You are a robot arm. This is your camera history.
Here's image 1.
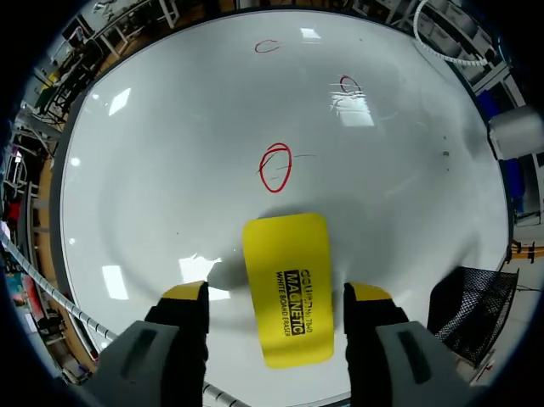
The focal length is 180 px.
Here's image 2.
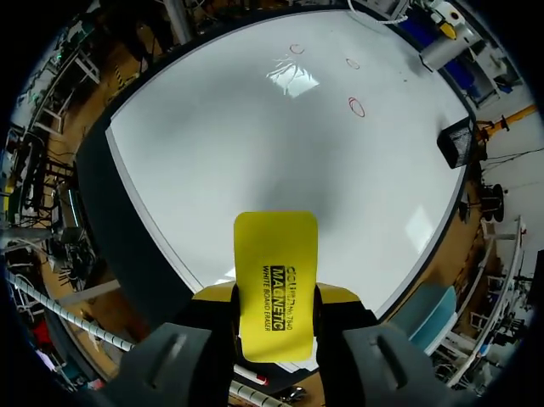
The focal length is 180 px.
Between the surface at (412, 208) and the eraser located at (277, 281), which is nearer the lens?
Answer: the eraser located at (277, 281)
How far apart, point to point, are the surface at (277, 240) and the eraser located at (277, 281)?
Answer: 22 mm
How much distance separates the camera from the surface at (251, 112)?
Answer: 220 mm
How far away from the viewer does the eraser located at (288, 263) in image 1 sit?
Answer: 97 mm
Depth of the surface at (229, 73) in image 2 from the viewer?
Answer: 226 mm
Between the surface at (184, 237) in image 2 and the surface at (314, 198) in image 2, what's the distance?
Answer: 168 mm
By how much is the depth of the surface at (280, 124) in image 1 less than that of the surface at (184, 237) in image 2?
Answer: 65 mm
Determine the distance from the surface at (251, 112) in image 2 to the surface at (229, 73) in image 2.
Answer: 100 mm
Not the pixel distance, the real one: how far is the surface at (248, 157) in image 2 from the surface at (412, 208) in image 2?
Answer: 255 mm
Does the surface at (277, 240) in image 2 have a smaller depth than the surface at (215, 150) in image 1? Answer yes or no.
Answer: yes
